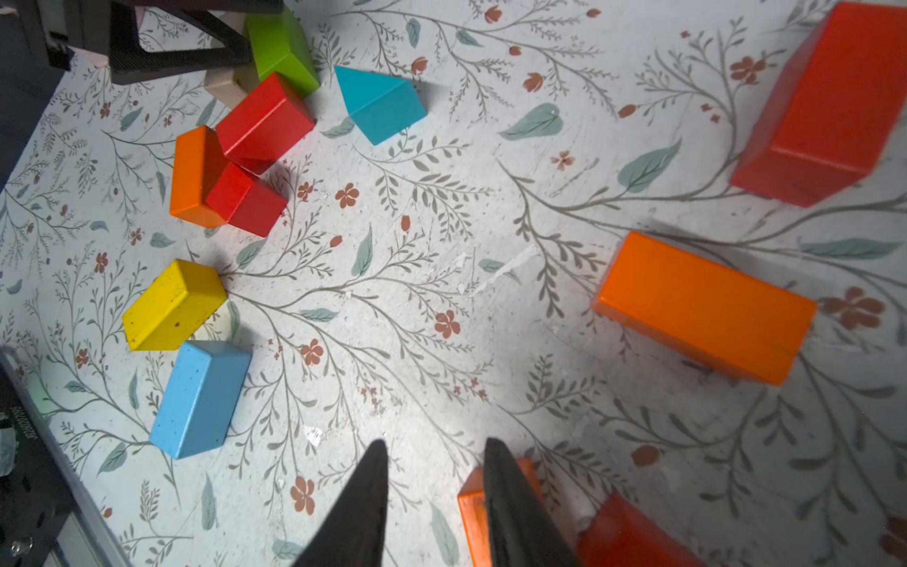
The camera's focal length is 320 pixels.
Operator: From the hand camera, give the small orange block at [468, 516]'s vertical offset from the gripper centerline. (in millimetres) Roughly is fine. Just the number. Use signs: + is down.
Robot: +46
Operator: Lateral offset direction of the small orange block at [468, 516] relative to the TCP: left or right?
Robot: right
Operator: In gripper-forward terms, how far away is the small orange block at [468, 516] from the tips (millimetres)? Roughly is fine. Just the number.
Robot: 10
